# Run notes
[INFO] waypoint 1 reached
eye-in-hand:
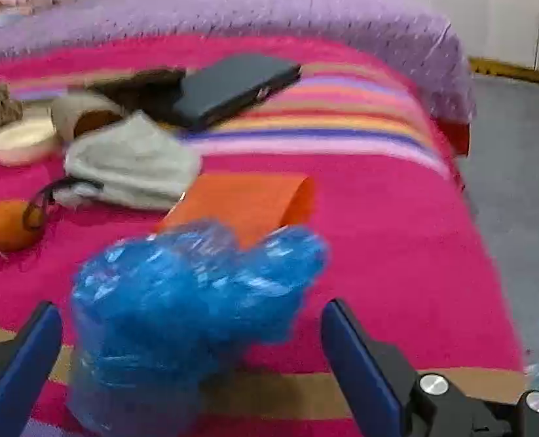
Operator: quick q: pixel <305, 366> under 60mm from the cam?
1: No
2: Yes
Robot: 1
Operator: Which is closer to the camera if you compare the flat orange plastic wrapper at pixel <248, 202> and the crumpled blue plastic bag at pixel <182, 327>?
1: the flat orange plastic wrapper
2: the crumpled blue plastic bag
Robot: 2
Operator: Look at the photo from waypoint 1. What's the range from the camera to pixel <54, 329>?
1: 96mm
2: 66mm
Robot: 1
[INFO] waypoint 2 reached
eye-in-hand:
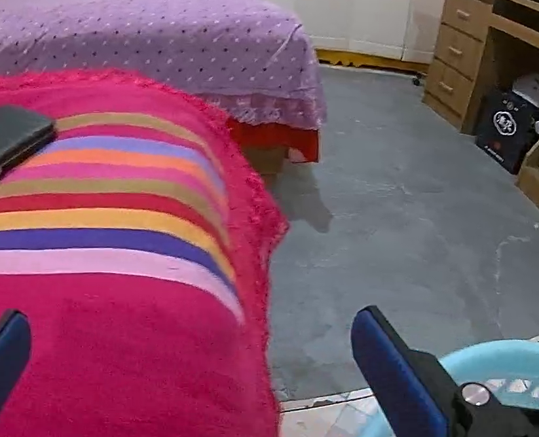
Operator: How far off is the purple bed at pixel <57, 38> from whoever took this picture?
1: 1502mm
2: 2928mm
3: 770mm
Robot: 3
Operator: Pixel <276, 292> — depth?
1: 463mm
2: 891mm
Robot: 2
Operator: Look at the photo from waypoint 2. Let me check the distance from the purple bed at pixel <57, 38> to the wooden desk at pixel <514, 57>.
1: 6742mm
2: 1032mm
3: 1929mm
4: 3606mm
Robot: 3
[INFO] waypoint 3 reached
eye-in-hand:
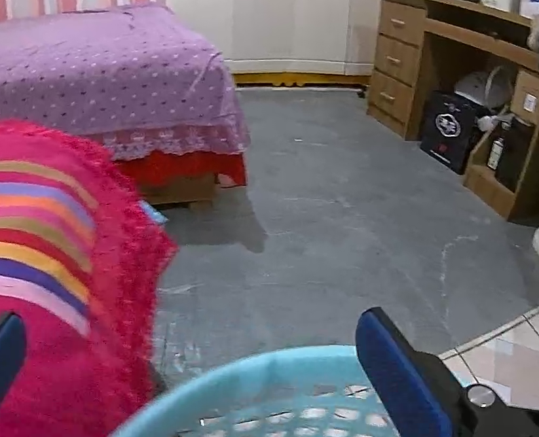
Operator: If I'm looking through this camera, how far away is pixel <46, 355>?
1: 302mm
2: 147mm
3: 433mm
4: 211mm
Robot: 4
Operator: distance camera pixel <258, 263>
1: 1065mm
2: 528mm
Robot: 1
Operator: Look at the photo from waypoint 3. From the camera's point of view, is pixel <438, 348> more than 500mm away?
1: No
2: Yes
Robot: 2
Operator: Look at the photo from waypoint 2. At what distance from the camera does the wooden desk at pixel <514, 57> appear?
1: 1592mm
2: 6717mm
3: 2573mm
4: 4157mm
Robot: 1
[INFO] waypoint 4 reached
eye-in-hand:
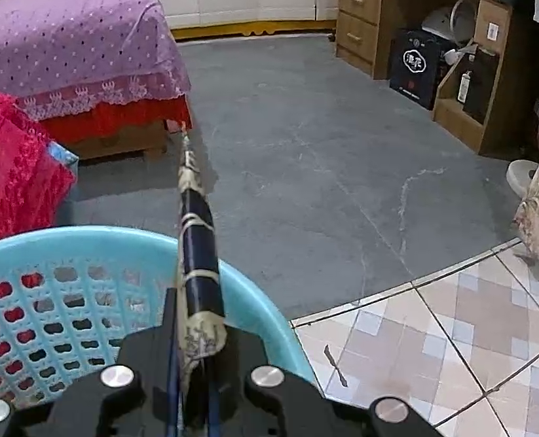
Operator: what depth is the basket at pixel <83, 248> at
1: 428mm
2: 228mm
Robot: 2
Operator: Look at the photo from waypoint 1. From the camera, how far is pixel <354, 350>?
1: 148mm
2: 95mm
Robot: 2
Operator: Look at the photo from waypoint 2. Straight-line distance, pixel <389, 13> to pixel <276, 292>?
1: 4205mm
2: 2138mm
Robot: 2
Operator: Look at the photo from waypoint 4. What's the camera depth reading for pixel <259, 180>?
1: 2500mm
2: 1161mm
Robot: 2
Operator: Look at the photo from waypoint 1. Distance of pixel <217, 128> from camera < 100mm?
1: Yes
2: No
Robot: 2
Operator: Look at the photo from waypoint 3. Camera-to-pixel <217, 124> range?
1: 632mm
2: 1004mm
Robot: 2
